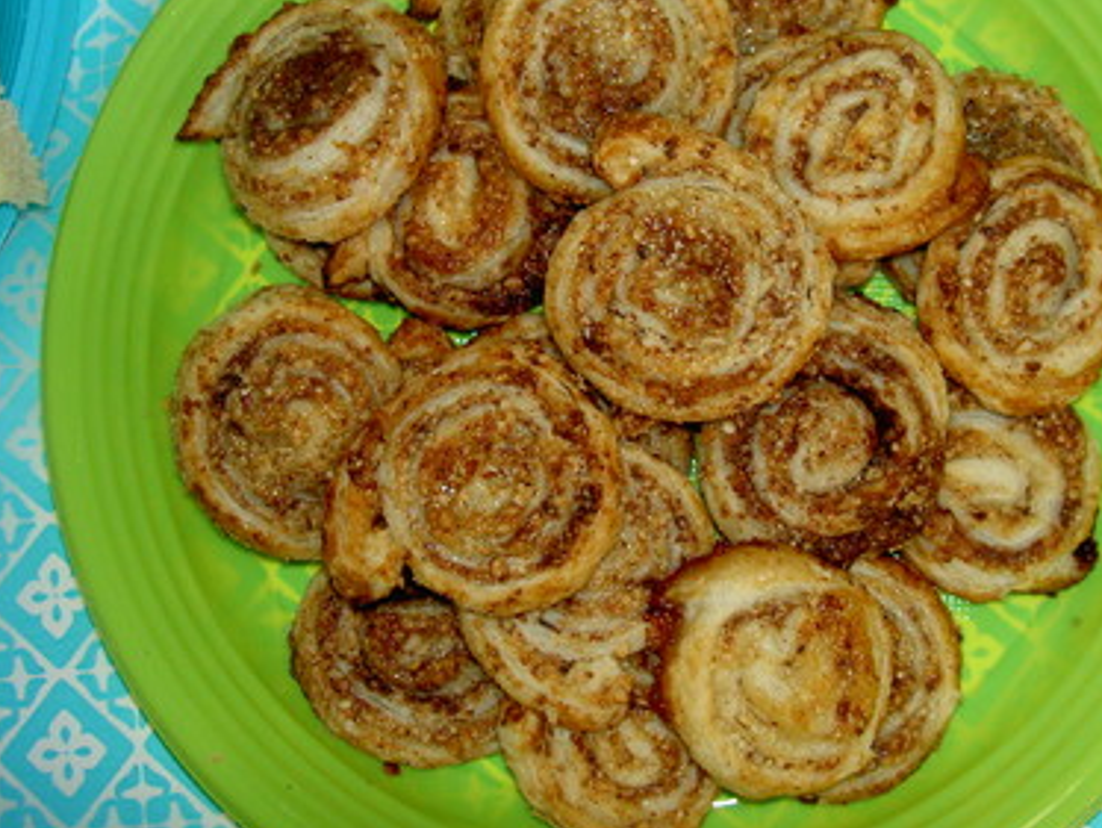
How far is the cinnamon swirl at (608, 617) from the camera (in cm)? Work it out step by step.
Opposite edges: (700, 500), (505, 698)
Physical size ≈ 5.9 cm
Apparent size = √((700 - 505)² + (698 - 500)²) = 278 px
Focal length ≈ 1660 px
Distance from the camera = focal length · physical size / apparent size = 1660 · 5.9 / 278 = 35.2 cm
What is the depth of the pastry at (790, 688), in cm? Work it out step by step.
Opposite edges: (766, 545), (766, 801)
Physical size ≈ 5.3 cm
Apparent size = 801 - 545 = 256 px
Distance from the camera = focal length · physical size / apparent size = 1660 · 5.3 / 256 = 34.4 cm
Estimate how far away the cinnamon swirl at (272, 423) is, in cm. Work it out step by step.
Opposite edges: (331, 297), (224, 533)
Physical size ≈ 5.8 cm
Apparent size = √((331 - 224)² + (533 - 297)²) = 259 px
Distance from the camera = focal length · physical size / apparent size = 1660 · 5.8 / 259 = 37.2 cm
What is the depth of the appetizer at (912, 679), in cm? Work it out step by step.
Opposite edges: (890, 558), (857, 802)
Physical size ≈ 5.3 cm
Apparent size = √((890 - 857)² + (802 - 558)²) = 246 px
Distance from the camera = focal length · physical size / apparent size = 1660 · 5.3 / 246 = 35.8 cm
